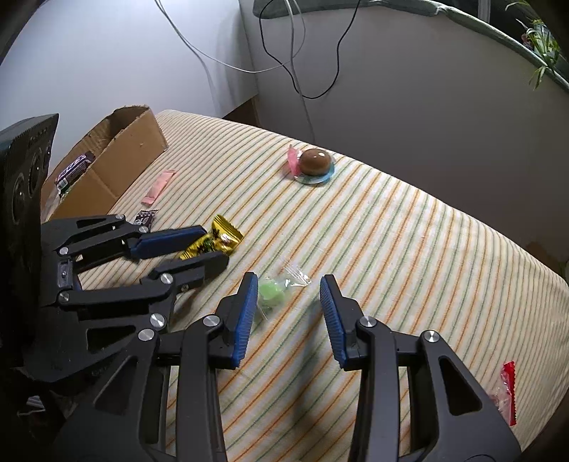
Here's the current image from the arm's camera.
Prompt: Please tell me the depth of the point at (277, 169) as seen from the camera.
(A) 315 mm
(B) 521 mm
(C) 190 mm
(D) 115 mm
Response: (C)

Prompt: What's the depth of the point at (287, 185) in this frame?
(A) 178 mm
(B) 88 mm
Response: (A)

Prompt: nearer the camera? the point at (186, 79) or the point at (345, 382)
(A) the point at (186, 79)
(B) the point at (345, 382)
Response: (B)

